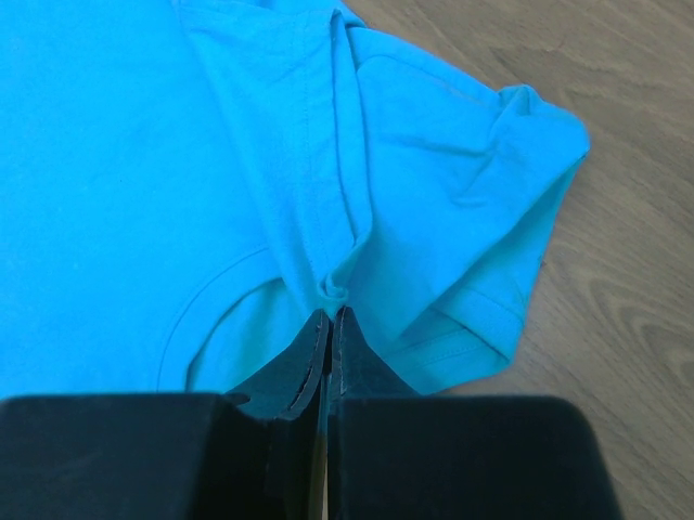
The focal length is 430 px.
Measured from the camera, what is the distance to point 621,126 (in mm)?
193

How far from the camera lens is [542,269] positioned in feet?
0.636

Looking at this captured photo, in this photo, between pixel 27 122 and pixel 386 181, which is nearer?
pixel 386 181

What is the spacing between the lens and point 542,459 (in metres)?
0.031

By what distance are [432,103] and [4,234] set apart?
0.785ft

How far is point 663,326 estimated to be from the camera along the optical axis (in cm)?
18.5

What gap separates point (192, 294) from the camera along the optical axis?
214mm

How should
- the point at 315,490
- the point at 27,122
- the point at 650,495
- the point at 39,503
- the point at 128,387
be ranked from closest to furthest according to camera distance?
the point at 39,503
the point at 315,490
the point at 650,495
the point at 128,387
the point at 27,122

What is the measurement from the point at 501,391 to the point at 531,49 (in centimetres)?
16.1

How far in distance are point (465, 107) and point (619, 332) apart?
121 millimetres

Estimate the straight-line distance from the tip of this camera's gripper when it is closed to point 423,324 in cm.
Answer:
5.9

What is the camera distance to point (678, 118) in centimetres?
19.0

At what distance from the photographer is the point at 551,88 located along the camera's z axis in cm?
19.9

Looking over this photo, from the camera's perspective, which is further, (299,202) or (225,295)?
(225,295)

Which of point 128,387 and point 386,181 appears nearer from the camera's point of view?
point 386,181

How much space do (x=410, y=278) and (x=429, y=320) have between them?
2.2 centimetres

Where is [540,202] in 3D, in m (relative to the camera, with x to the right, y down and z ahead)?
(0.083, -0.027, 0.185)

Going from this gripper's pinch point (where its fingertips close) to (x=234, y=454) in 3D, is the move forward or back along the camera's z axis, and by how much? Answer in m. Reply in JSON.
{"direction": "back", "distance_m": 0.111}

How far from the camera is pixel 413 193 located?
193mm

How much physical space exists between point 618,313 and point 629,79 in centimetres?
10.7

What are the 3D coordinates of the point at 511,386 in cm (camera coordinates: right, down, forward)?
(7.3, 5.5, 19.2)

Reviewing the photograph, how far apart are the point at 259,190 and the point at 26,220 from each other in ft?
0.470

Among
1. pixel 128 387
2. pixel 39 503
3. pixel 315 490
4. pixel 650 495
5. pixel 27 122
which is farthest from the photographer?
pixel 27 122

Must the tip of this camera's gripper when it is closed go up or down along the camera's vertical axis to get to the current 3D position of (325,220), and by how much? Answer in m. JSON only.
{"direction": "up", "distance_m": 0.038}

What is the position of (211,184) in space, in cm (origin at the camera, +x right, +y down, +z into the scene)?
(-7.0, -4.0, 21.8)

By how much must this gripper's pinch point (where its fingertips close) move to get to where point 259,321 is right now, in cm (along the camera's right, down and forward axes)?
(-3.8, 0.9, 5.8)

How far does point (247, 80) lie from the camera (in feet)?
0.670
